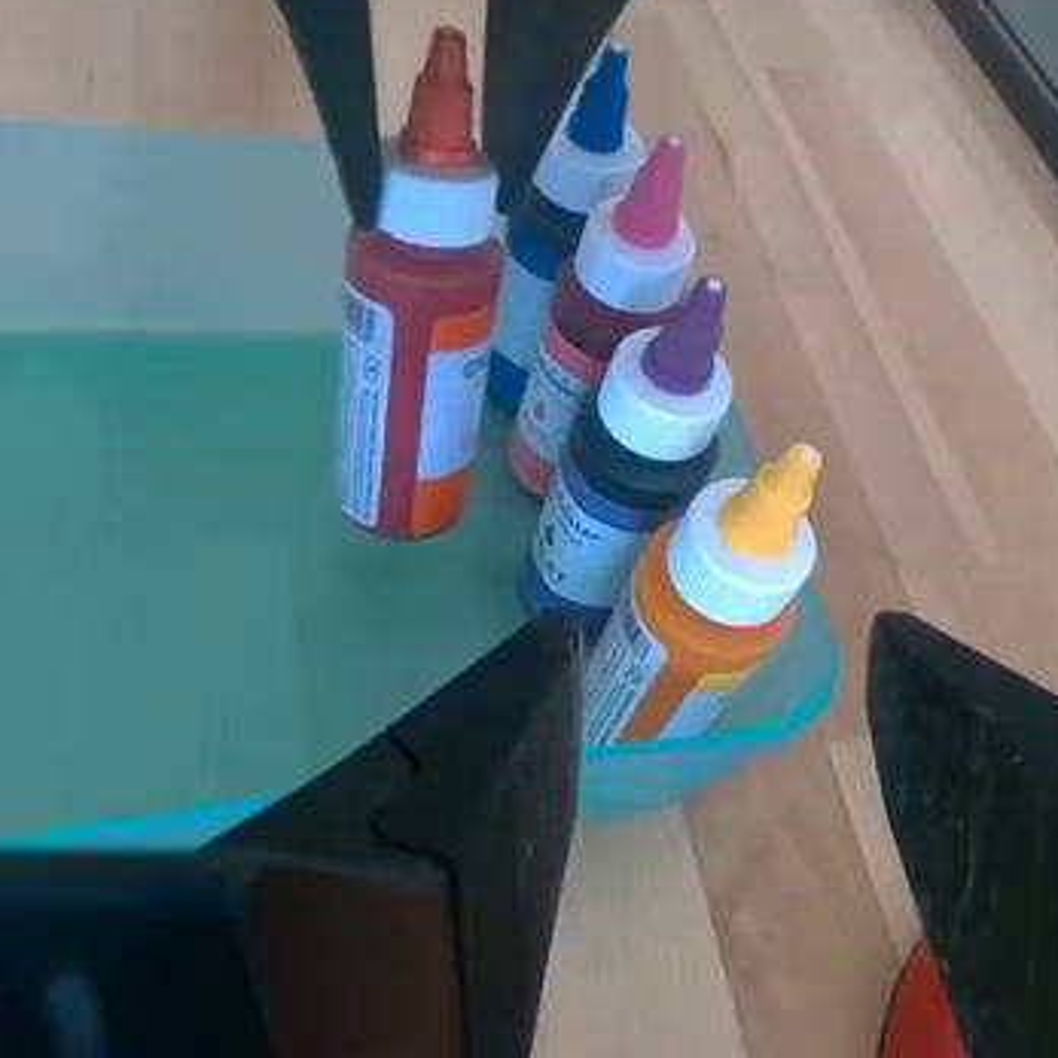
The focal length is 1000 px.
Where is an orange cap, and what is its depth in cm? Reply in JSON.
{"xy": [434, 141], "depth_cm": 20.3}
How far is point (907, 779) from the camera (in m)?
0.10
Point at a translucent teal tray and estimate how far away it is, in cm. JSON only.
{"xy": [41, 626], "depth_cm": 24.3}
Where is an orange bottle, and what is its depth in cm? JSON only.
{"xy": [705, 614], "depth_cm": 20.0}
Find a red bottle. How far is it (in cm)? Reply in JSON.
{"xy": [422, 269], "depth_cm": 21.1}
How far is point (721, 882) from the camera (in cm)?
25.4
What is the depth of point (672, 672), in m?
0.21
